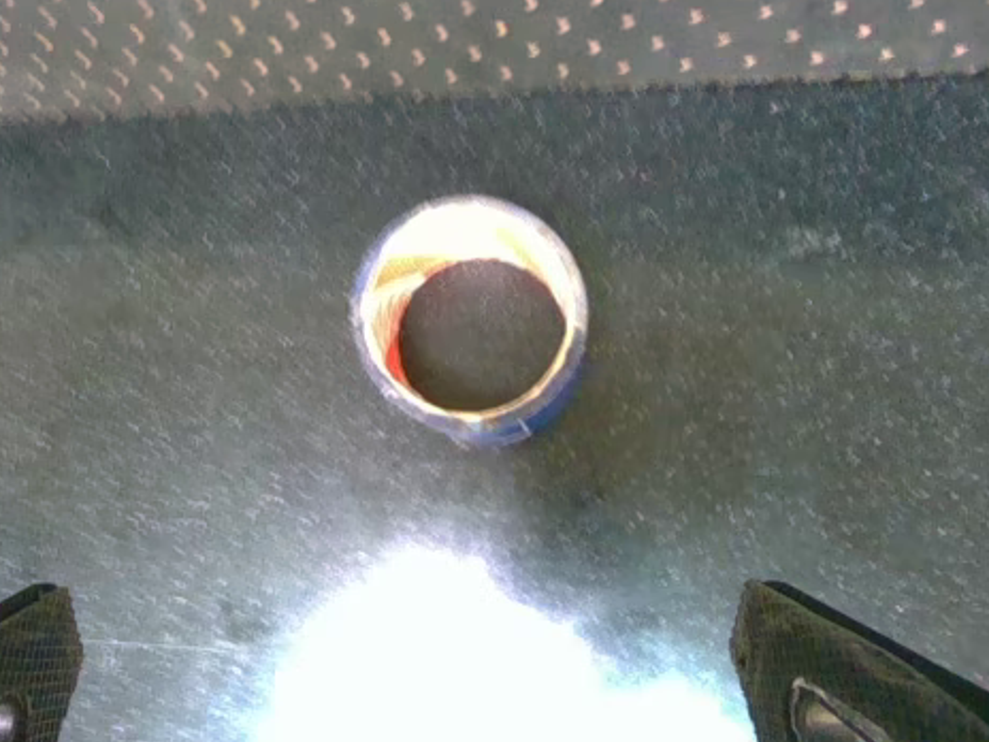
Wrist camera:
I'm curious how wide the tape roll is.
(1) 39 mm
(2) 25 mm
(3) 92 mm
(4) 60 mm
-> 3
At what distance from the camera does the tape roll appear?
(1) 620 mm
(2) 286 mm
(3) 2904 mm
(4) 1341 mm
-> 2
